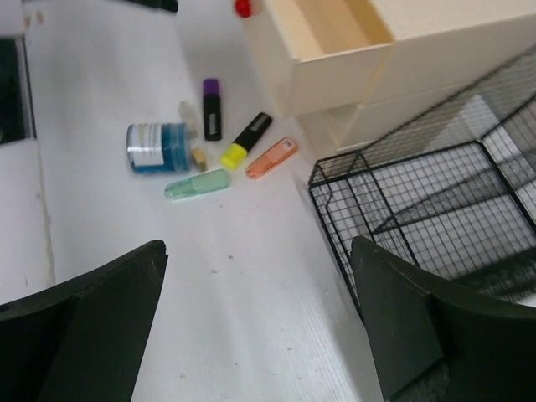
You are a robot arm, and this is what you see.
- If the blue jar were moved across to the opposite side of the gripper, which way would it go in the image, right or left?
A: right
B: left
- A
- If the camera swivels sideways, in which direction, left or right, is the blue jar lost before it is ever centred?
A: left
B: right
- B
